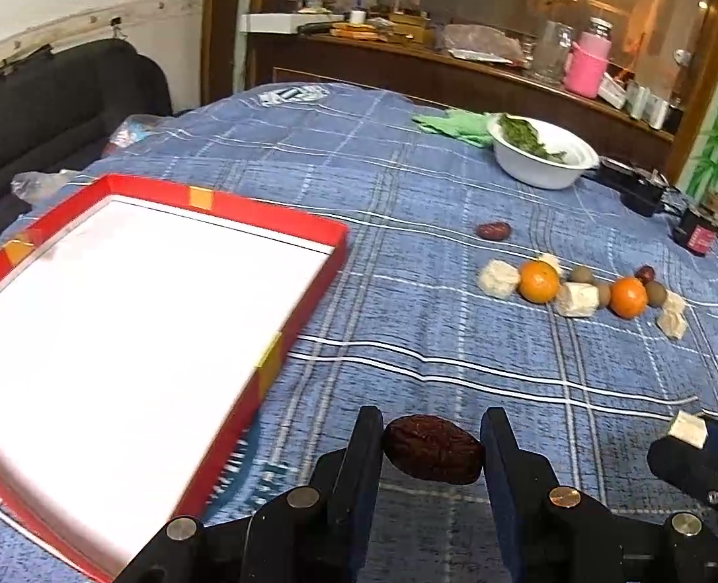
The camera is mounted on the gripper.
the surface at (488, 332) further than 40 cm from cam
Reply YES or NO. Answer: NO
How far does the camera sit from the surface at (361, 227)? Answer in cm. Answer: 34.0 cm
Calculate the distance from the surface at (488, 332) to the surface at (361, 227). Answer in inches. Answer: 5.6 in
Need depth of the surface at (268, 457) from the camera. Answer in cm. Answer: 18.0 cm
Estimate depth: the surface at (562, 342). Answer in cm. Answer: 25.4 cm
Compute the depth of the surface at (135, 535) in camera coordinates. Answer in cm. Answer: 13.6 cm
